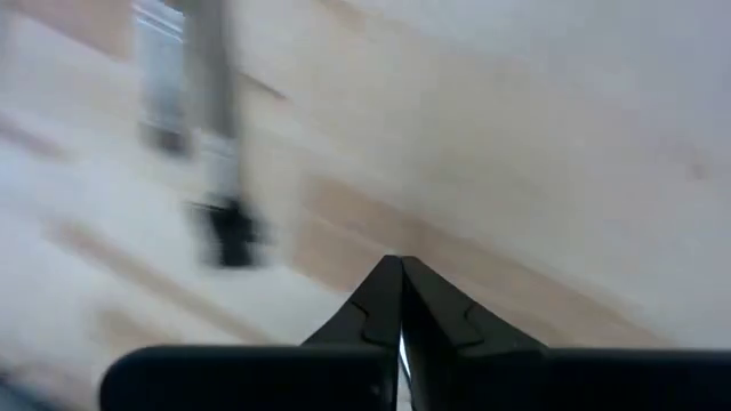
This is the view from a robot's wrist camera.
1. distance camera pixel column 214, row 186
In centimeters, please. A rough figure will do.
14 cm.
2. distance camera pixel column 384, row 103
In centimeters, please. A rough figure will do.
11 cm.
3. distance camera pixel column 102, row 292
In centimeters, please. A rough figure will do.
17 cm.
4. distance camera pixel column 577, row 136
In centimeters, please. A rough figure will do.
10 cm.
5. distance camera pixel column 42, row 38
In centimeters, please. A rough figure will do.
14 cm.
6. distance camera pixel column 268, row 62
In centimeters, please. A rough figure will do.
12 cm.
